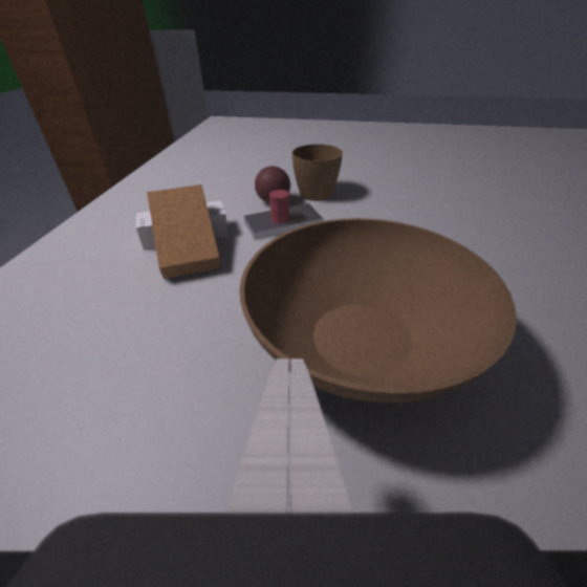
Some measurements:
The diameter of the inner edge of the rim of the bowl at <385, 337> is 158 mm.
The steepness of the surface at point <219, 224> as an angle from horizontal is 90 deg.
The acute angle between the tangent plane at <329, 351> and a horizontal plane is 0 deg.
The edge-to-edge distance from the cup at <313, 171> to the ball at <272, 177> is 9 mm.
